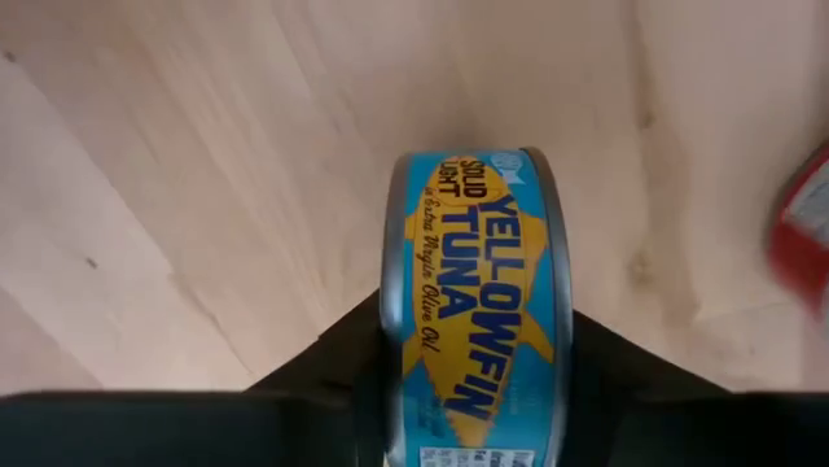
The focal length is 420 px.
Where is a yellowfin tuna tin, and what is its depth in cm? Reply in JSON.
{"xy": [476, 310], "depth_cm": 7.4}
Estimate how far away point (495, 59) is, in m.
0.12
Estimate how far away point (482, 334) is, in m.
0.07
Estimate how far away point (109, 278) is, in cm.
18.7
